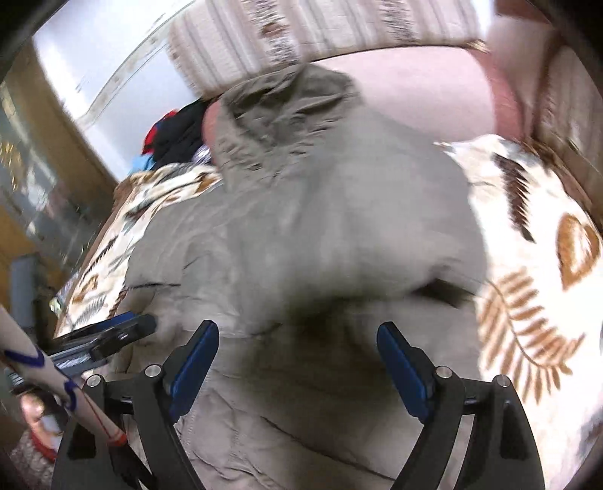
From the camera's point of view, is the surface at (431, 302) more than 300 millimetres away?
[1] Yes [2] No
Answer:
2
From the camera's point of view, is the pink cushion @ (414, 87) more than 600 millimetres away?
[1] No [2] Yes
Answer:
1
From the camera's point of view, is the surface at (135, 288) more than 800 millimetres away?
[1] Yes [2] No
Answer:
2
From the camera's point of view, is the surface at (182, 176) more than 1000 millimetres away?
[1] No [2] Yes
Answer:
1
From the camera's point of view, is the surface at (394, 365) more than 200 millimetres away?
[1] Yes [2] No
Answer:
2
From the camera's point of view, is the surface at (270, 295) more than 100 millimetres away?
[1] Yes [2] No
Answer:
1
